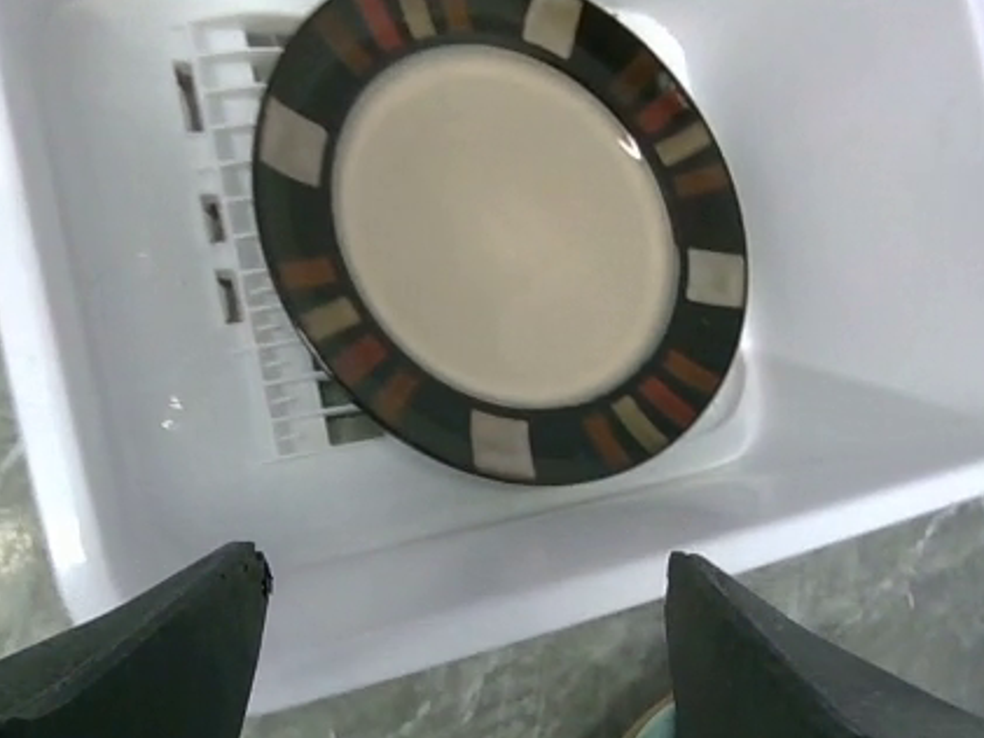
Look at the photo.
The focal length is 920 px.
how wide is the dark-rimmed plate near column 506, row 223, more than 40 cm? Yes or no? No.
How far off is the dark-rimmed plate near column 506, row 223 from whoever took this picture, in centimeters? The depth is 38.7 cm.
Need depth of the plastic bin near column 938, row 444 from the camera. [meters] I'd estimate 0.353 m.
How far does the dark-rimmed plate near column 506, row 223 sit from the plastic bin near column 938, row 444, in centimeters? Around 19.5 cm, point to point.
